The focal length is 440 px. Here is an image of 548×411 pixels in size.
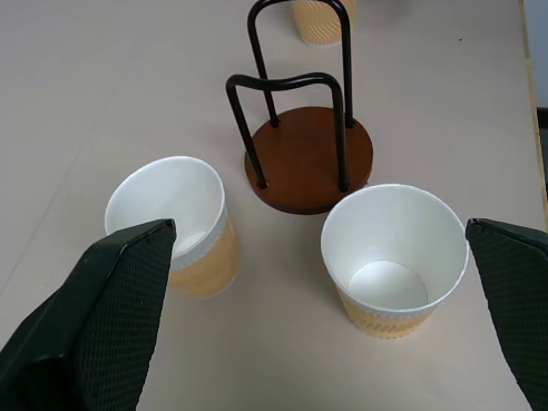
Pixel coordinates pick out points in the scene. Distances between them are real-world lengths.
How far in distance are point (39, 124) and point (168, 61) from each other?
149 millimetres

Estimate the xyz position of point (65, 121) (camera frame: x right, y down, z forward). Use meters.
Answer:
(-0.214, -0.086, 0.447)

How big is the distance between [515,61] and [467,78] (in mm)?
47

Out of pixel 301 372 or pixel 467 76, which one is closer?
pixel 301 372

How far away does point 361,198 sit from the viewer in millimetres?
246

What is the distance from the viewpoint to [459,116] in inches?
14.35

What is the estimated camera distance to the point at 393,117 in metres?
0.374

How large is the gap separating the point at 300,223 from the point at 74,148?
9.51 inches

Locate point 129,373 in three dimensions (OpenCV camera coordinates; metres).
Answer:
(-0.025, 0.029, 0.076)

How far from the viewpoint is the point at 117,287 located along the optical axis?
7.2cm

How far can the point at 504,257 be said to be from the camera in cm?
8.8

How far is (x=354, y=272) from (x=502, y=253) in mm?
212

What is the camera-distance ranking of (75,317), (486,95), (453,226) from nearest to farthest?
(75,317) → (453,226) → (486,95)

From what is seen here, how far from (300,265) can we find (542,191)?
18.7 cm

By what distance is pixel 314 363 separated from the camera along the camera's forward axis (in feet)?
0.938

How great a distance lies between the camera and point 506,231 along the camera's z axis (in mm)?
89

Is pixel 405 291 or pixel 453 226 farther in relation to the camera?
pixel 405 291

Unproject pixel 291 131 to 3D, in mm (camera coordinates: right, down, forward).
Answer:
(15, -63, 375)

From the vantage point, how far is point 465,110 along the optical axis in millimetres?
367

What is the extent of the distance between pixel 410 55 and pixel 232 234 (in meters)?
0.251

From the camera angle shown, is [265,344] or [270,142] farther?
[270,142]

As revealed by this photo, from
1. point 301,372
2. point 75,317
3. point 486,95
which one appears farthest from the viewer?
point 486,95

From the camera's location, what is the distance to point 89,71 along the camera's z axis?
1.576 ft
